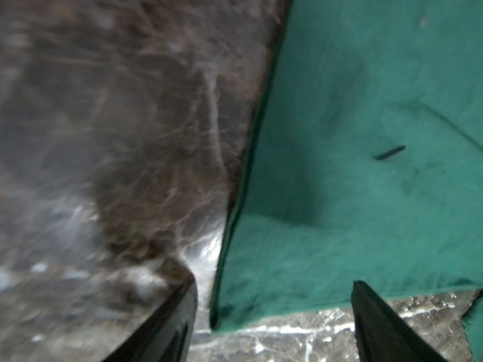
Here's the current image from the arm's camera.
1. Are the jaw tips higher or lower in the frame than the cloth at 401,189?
lower
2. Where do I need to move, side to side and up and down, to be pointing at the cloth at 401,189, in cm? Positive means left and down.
[-8.2, -2.4]
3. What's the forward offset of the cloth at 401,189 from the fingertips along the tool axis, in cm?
4.6
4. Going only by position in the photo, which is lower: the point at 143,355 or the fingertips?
the point at 143,355
